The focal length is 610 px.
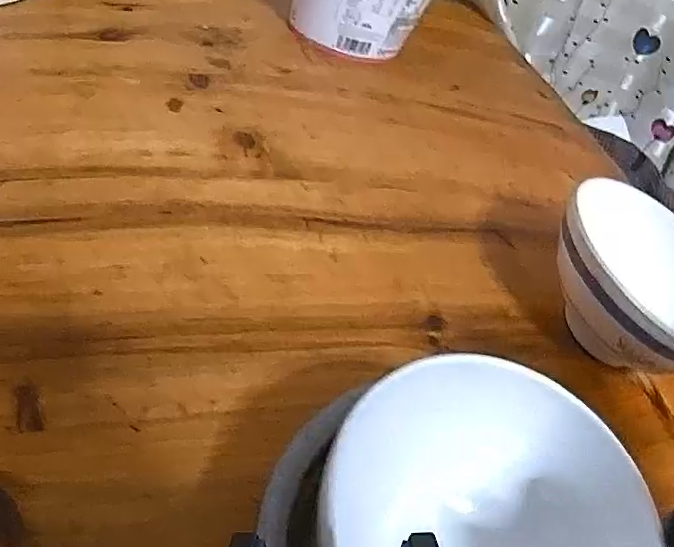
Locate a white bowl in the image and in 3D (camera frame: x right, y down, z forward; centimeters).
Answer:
(492, 526), at (4.7, 7.4, 16.8)

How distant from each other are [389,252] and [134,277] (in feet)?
0.40

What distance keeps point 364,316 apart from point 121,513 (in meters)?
0.13

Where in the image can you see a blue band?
[610, 303]

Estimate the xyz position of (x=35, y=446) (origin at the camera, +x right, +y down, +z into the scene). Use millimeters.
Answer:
(-100, 53, 178)

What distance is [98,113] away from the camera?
0.997ft

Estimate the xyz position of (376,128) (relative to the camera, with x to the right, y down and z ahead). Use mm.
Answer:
(25, -91, 374)

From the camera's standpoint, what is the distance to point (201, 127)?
1.050ft

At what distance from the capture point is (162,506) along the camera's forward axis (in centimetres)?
17.9

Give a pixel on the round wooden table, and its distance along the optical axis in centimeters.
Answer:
(34, 228), 24.0 centimeters

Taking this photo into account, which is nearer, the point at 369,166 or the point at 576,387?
the point at 576,387

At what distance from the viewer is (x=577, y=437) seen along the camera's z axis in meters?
0.18

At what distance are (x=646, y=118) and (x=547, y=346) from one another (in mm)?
809

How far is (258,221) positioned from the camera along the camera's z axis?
0.28 meters

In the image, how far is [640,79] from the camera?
88.3cm

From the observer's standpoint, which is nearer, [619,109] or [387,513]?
[387,513]

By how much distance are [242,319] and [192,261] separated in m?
0.04

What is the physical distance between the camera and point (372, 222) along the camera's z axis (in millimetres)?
308

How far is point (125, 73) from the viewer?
1.110 ft

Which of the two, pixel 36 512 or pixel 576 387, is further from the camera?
pixel 576 387
